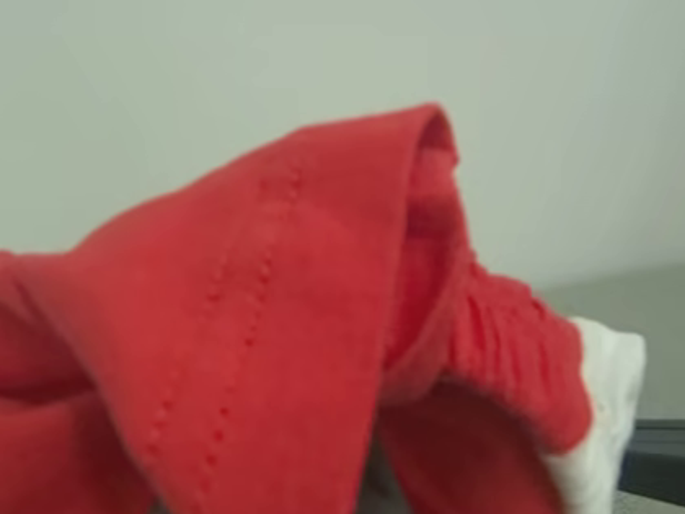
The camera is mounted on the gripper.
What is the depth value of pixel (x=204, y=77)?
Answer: 21.9 inches.
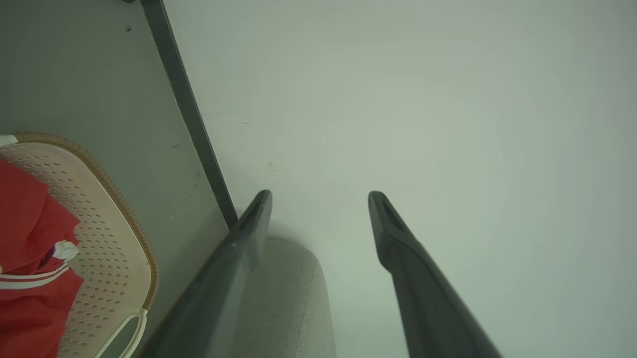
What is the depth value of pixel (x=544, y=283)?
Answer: 26.5 inches.
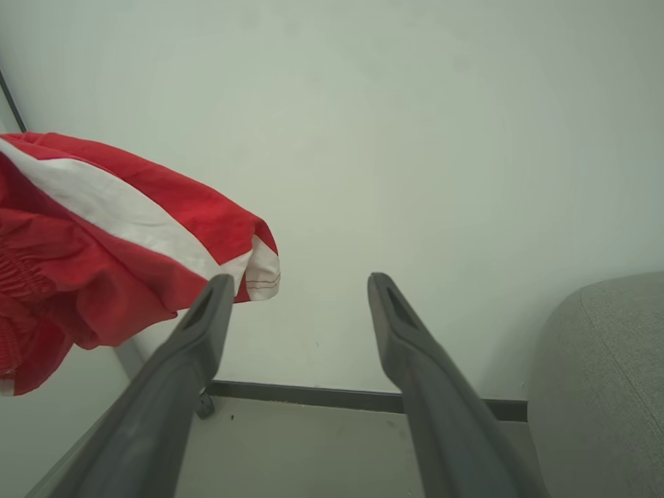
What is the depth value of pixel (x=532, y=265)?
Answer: 19.7 inches.
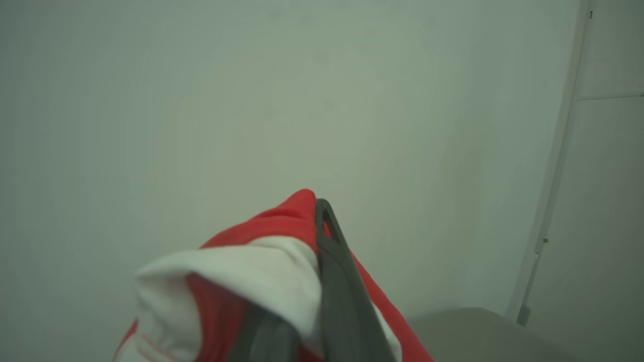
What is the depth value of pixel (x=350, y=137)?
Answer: 17.3 inches.
